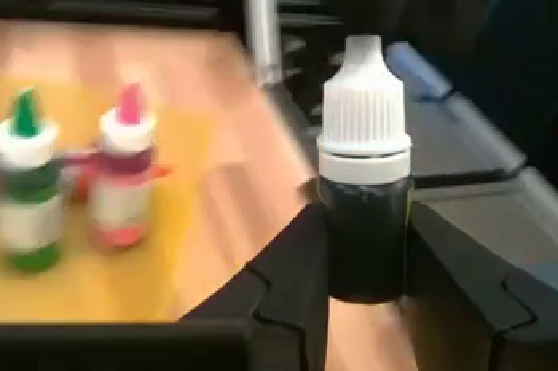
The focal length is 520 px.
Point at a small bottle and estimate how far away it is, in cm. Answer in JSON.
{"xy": [362, 139], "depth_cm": 9.1}
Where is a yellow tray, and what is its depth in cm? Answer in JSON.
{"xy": [101, 285], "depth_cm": 31.7}
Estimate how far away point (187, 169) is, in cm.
42.3
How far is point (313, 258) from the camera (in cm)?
7.8
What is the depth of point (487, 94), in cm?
229.9
